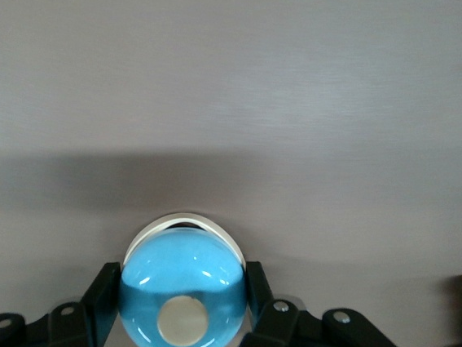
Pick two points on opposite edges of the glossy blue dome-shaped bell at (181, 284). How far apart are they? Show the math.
True size ≈ 5.3 cm
Endpoints: (121, 284), (244, 284)
Size in the image = 244 − 121 = 123 px
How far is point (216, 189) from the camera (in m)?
0.161
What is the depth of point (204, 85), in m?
0.158
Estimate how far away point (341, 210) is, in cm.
15.8
